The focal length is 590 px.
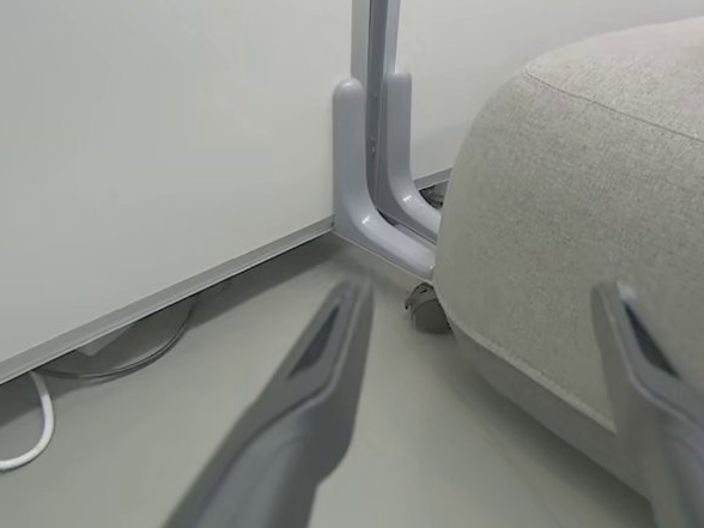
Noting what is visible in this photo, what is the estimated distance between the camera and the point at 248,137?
0.594 metres

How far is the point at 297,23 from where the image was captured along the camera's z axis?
569mm

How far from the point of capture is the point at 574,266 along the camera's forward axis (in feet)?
1.250

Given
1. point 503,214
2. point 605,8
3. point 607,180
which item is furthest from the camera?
point 605,8

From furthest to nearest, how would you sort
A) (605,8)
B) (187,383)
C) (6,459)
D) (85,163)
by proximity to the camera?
(605,8) > (187,383) > (6,459) > (85,163)

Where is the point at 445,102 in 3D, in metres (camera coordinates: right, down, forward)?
(0.124, -0.218, 0.777)

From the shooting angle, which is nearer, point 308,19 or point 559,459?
point 559,459

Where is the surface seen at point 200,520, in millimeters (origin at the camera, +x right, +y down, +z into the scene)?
(-16, 28, 69)

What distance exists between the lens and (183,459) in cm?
55.1

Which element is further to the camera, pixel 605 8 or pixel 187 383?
pixel 605 8

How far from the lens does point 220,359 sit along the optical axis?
649 millimetres

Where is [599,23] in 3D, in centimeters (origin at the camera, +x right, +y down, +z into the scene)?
(41.8, -41.9, 93.3)

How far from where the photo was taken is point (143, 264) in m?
0.581

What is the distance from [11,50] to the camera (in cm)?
43.7

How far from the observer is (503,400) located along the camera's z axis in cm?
58.9

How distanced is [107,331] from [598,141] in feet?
1.514

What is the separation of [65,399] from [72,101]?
284 millimetres

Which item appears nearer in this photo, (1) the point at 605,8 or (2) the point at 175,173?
(2) the point at 175,173

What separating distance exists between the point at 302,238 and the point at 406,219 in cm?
13.0

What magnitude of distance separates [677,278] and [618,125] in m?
0.106

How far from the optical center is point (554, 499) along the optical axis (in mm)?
495

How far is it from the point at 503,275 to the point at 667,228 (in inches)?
5.66

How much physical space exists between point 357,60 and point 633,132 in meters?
0.371
